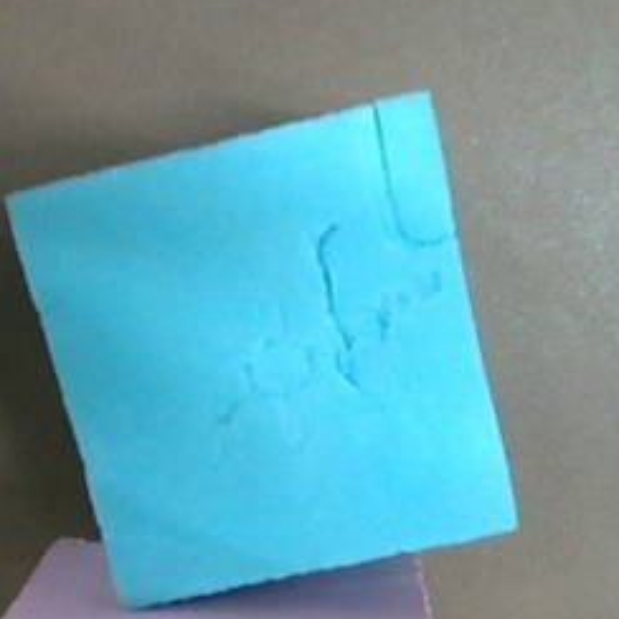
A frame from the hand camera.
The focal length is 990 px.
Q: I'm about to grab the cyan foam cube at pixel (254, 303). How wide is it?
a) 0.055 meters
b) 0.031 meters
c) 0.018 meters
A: a
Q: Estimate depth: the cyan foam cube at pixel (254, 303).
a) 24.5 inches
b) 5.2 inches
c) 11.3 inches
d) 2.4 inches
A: b
